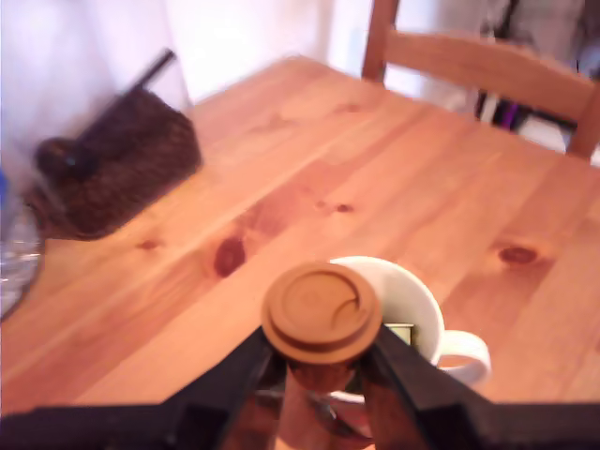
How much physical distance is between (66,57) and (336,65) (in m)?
0.432

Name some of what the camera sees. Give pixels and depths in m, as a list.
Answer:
- brown coffee capsule (321, 311): 0.106 m

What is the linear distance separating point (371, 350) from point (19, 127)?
15.17 inches

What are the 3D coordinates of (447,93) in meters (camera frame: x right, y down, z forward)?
(0.340, -0.302, 0.979)

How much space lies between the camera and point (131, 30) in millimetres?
410

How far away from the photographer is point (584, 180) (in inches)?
15.59

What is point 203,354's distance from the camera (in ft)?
0.961

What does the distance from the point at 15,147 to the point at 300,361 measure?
1.240 ft

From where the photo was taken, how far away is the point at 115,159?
14.52 inches

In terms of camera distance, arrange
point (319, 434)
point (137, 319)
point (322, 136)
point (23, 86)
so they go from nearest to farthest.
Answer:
1. point (319, 434)
2. point (137, 319)
3. point (23, 86)
4. point (322, 136)

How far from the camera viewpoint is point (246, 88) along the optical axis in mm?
544

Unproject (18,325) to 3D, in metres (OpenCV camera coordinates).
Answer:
(-0.207, 0.075, 0.316)

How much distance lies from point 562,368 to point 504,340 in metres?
0.036

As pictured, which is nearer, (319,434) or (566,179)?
(319,434)

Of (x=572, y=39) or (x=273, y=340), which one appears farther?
(x=572, y=39)

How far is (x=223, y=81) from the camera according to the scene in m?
0.542

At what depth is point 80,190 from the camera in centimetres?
35.2

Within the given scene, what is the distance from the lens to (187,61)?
0.489 m
